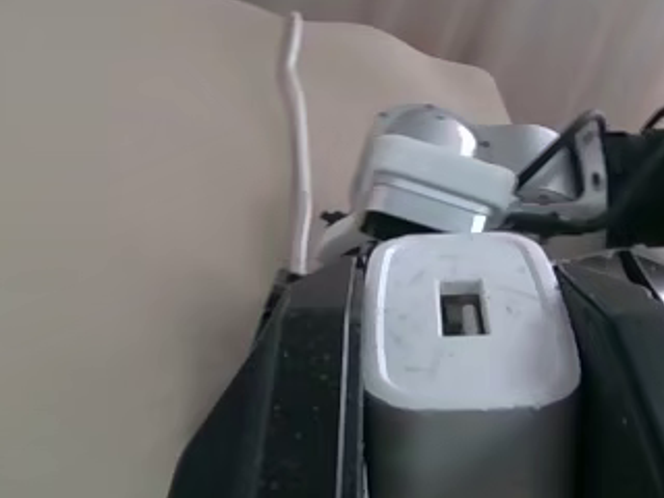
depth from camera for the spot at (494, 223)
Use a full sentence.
Looking through the camera, the spot at (494, 223) is about 27.3 cm away.

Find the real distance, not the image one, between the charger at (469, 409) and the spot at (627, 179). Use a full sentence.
The distance of the charger at (469, 409) from the spot at (627, 179) is about 30.7 cm.

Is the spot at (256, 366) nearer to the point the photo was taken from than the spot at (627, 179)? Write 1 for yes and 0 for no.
1

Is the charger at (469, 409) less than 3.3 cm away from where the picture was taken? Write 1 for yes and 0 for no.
0

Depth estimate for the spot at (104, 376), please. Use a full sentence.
The distance from the camera to the spot at (104, 376) is 30.5 cm.

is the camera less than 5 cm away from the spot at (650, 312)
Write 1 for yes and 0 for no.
0

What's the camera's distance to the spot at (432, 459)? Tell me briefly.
The spot at (432, 459) sits 7.7 cm from the camera.

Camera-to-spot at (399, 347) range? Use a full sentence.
The distance between the lens and the spot at (399, 347) is 8.1 cm.

